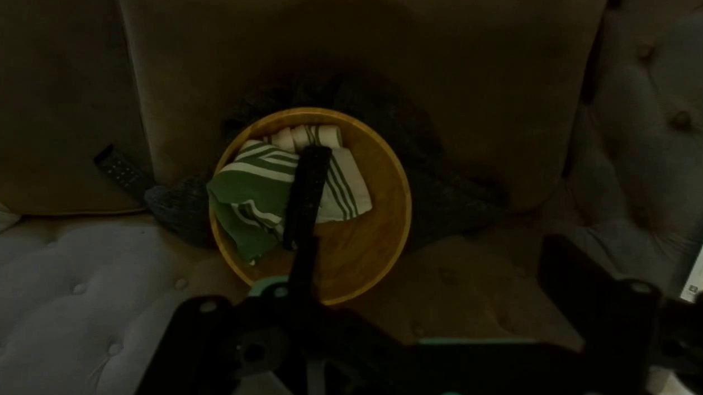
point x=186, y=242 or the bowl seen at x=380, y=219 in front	the bowl seen at x=380, y=219
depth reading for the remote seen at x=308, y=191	0.626 m
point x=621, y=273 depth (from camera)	0.678 m
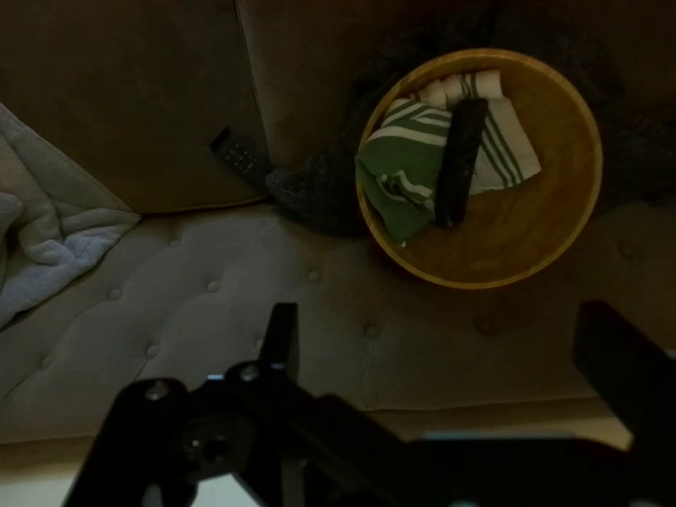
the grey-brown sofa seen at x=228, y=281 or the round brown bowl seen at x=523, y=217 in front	the round brown bowl
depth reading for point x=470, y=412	0.725 m
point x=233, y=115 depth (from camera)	0.805 m
